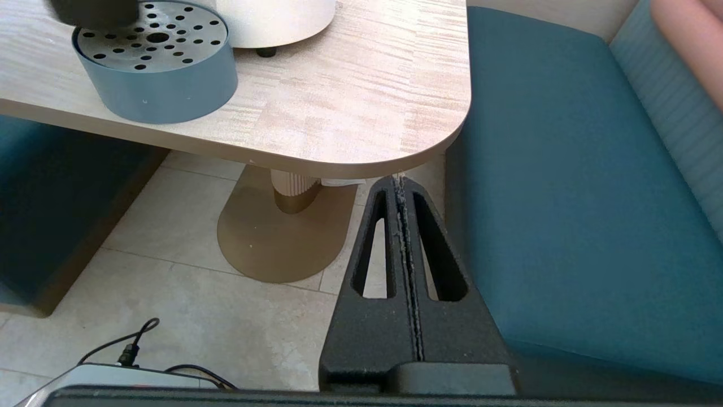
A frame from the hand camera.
What's the distance from my viewpoint to pixel (519,182) (centimetres)? Reply in plain English. -> Maybe 73.2 centimeters.
Measure pixel (88,242) to pixel (336,219), straight line. (in centimetres) Reply in plain English. -> It's about 66.8 centimeters.
Which is at a greater distance from the camera, pixel (631,309) or pixel (336,219)? Reply in plain English. -> Pixel (336,219) is the farther one.
What's the distance from my viewpoint to pixel (683,85) (centimetres)? Reply in plain English. -> 87.7 centimeters or so.
Work out how far pixel (88,242) is from the camera's viewpoint. (in centimetres) Reply in plain English. -> 93.4 centimeters or so.
is the camera less than 50 centimeters away from pixel (396,143)
(yes/no) -> Yes.
Estimate how far pixel (519,182) lies from pixel (631,309) in the physical scene. (in centimetres) Reply in plain English. -> They're about 29.1 centimeters apart.
dist pixel (622,82) to pixel (683,85) (centimetres)? Reply in plain English. -> It comes to 14.7 centimeters.
